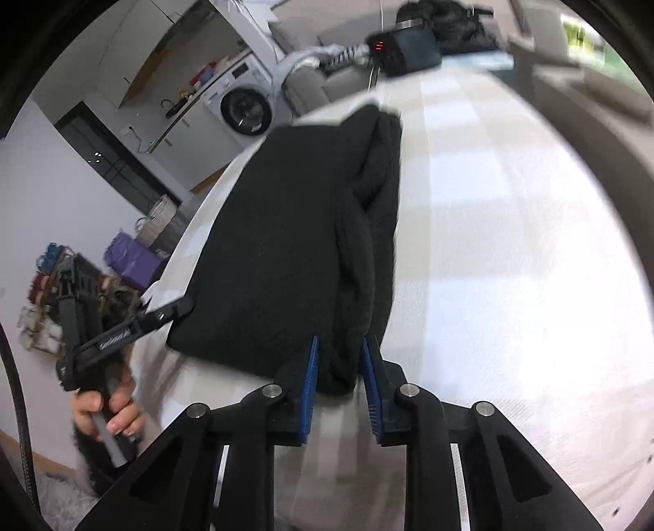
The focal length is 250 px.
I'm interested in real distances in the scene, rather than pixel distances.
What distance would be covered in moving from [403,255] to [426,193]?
6.5 centimetres

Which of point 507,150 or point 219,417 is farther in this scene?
point 507,150

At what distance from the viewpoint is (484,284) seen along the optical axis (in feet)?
0.417

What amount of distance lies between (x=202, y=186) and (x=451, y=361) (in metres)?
3.558

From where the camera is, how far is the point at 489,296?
0.122 meters

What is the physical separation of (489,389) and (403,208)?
148 mm

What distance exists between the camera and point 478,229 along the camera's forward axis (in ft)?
0.483

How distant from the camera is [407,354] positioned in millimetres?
129

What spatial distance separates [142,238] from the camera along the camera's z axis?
1.499 meters

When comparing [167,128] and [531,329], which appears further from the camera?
[167,128]

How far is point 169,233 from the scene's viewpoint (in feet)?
4.852

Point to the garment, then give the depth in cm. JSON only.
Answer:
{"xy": [277, 245], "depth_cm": 19.9}

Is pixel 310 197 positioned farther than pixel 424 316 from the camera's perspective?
Yes

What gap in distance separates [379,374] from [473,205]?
14.2 centimetres

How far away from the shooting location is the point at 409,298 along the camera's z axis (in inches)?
5.80

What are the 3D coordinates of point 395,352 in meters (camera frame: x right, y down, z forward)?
(0.033, 0.041, 0.132)

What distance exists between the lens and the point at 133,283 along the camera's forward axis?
1433 mm

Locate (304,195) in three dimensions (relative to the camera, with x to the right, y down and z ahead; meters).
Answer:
(-0.029, -0.077, 0.222)

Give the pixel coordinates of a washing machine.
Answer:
(244, 109)
